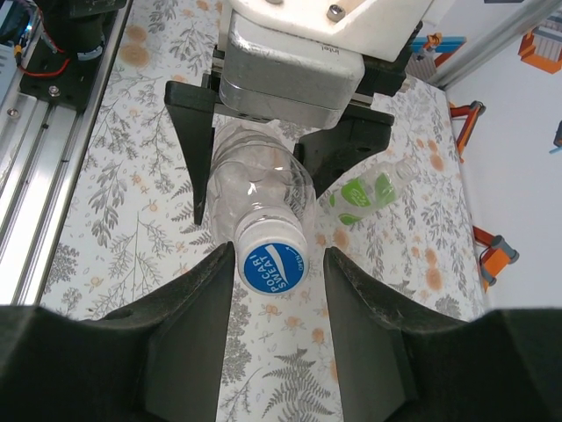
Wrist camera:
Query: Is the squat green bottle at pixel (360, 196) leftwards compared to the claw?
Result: no
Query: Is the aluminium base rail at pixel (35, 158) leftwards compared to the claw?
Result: yes
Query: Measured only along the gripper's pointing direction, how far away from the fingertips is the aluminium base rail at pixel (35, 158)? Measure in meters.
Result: roughly 0.21m
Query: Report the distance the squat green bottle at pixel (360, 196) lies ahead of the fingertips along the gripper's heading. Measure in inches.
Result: roughly 10in
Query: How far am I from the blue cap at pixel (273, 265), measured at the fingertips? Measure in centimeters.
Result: roughly 1cm
